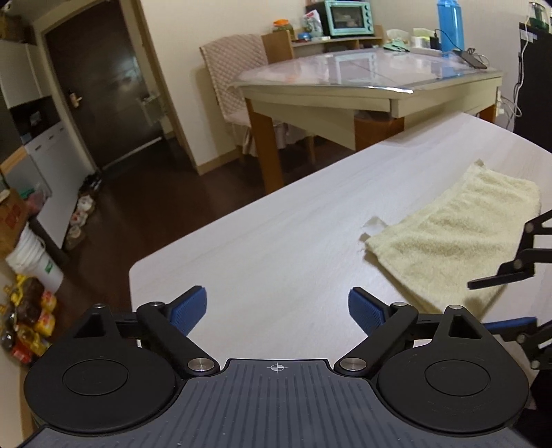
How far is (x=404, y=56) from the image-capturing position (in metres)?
0.809

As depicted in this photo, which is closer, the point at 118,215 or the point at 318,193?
the point at 318,193

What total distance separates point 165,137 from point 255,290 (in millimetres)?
2973

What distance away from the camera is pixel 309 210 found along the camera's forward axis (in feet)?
1.103

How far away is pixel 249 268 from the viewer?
0.281 m

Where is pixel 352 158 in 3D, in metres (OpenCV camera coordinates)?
(0.128, -0.116, 0.414)

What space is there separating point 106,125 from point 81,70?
0.808 meters

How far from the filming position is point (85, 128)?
2.292 m

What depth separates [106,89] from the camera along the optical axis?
7.155ft

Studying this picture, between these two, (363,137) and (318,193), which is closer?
(318,193)

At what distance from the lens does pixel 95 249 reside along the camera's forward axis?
1.494 meters

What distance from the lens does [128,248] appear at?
4.637ft

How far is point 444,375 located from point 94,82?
3398 mm

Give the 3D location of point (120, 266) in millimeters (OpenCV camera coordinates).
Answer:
(-916, 231, 1307)

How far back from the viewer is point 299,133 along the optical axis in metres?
1.454

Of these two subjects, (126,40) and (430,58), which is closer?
(430,58)

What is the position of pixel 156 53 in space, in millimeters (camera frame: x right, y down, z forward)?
(-773, -1122, 1247)

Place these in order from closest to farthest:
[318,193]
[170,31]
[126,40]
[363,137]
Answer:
[318,193] → [363,137] → [170,31] → [126,40]

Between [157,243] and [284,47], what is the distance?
1439 millimetres

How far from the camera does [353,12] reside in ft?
4.479

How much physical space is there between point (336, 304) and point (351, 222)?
114 mm

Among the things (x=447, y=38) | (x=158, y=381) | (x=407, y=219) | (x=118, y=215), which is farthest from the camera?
(x=118, y=215)

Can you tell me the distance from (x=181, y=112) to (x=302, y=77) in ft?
4.249
